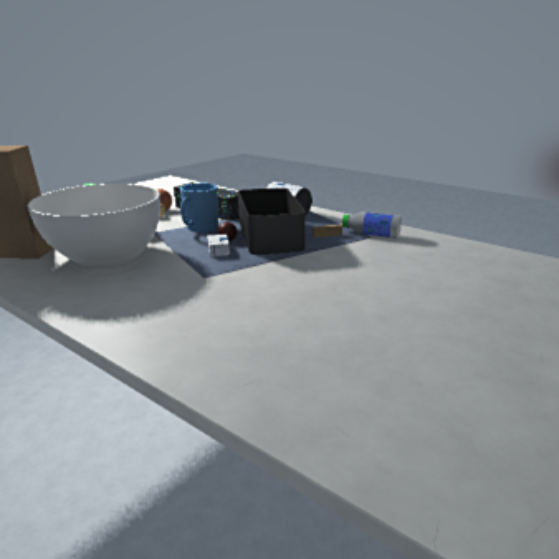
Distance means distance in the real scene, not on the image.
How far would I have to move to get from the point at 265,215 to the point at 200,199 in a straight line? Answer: 20.7 centimeters.
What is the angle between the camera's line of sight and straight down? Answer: 66°.
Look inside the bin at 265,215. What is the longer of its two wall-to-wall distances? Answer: 21.8 centimeters.
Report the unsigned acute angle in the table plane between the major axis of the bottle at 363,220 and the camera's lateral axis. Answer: 25°.
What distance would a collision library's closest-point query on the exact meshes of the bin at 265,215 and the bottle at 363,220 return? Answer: 10.5 centimeters.
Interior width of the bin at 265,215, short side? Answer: 11.5 centimeters.
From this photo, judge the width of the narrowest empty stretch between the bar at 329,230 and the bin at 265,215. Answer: 3.2 centimeters.
